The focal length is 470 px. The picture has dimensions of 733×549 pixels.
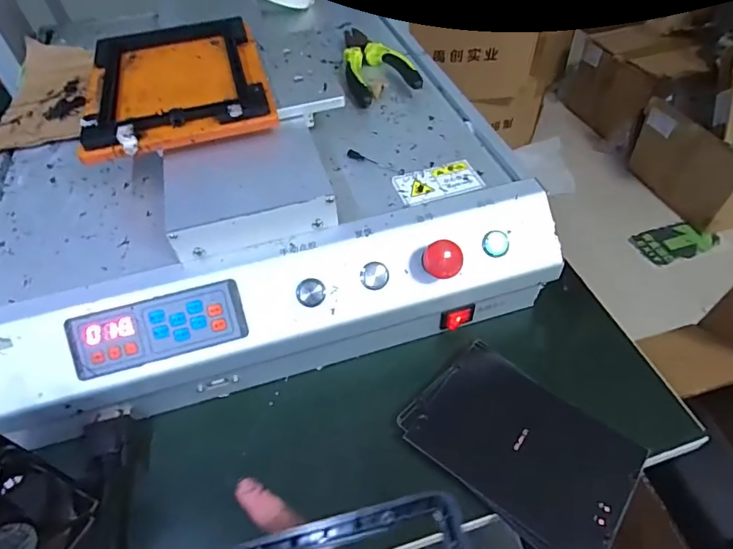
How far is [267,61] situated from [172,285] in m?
0.25

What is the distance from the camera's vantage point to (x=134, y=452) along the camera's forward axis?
1.221ft

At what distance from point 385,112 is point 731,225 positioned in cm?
152.6

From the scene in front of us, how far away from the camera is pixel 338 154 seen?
0.42m

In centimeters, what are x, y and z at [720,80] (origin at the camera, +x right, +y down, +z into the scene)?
(110.2, -60.4, 146.7)

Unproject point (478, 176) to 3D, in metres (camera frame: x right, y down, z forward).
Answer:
(0.093, -0.081, 0.391)

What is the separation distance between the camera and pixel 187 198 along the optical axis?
343 millimetres

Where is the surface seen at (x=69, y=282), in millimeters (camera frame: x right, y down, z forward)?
(-211, 6, 334)

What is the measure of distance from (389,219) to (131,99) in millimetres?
248

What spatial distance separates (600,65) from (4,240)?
196.7 centimetres

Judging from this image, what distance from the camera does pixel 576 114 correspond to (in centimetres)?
188.3

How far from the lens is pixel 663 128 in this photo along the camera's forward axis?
59.41 inches

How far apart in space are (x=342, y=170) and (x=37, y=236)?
0.815 ft

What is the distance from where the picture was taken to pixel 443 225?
36.4cm

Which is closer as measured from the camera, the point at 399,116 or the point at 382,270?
the point at 382,270

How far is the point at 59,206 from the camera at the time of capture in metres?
0.39

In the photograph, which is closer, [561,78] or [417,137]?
[417,137]

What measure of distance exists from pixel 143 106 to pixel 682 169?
1636mm

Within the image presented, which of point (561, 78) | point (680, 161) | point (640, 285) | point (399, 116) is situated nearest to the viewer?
point (399, 116)

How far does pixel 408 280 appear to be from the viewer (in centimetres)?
35.9

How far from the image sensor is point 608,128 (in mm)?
1771

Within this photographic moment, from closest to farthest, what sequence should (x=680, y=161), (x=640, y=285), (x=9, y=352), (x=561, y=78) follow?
1. (x=9, y=352)
2. (x=640, y=285)
3. (x=680, y=161)
4. (x=561, y=78)

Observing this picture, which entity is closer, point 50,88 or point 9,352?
point 9,352
